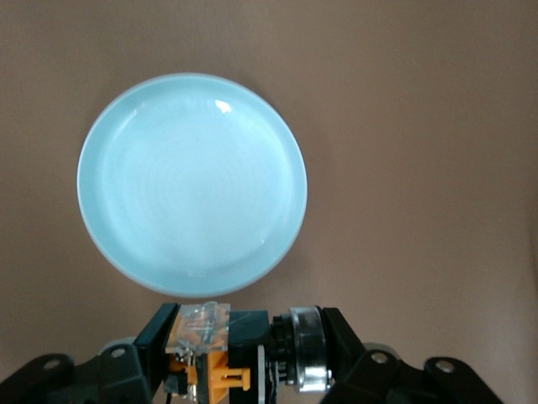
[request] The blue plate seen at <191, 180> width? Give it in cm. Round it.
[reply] 18 cm
